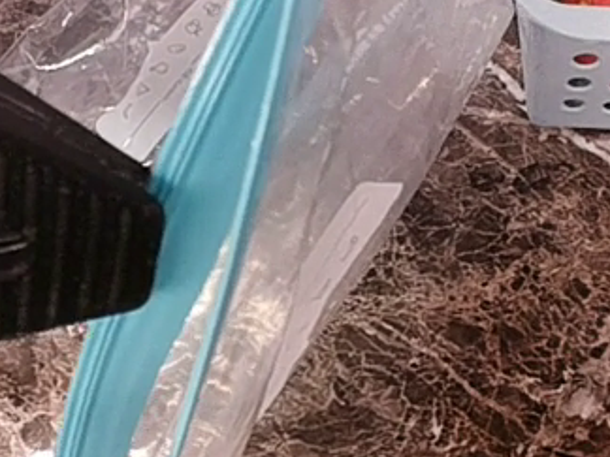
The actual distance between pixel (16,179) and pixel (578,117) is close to 204 mm.
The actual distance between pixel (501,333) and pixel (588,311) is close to 32 mm.
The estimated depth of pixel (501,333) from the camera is 214 mm.
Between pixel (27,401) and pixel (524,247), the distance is 209 mm.
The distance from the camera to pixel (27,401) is 249 mm.
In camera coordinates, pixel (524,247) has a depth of 221 mm.
